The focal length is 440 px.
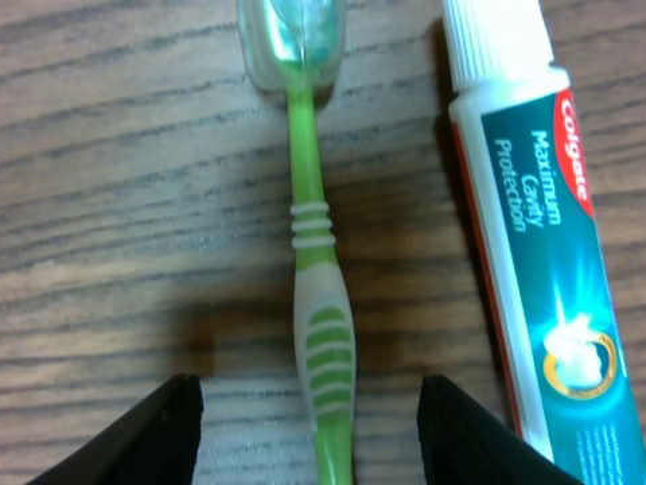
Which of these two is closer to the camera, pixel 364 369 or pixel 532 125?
pixel 532 125

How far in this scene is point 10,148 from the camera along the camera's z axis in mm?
93

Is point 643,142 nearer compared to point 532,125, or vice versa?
point 532,125

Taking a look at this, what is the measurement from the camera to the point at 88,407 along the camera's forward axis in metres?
0.105

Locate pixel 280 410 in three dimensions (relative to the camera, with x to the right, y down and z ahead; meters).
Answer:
(-0.011, 0.041, 0.107)

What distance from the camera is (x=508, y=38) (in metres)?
0.079

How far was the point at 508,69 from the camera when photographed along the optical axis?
79 mm

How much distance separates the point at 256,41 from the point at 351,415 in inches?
3.21

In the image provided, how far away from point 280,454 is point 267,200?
0.210ft

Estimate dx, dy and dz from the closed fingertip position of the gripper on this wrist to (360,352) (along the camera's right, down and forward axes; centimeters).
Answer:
(1.3, -0.8, 1.1)

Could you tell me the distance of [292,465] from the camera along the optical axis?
11.0cm

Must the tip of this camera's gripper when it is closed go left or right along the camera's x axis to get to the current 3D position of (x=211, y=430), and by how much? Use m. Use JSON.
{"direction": "left", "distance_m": 0.023}

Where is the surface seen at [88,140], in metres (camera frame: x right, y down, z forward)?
(-0.052, -0.023, 0.094)

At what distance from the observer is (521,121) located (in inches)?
3.11

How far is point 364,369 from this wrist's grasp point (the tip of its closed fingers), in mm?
19

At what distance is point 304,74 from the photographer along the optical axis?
8.3 cm

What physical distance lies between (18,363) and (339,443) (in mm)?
79

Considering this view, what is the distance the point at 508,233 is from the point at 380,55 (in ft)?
0.150

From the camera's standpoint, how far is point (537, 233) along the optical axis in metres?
0.084

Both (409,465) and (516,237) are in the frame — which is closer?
(516,237)

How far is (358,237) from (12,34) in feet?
0.285

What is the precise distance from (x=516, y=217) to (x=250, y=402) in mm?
73

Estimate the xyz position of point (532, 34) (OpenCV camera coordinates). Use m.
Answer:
(0.037, -0.037, 0.079)

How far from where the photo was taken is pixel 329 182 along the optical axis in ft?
0.323

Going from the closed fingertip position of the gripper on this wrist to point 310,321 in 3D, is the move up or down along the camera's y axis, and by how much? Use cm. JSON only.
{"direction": "up", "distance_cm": 1.8}
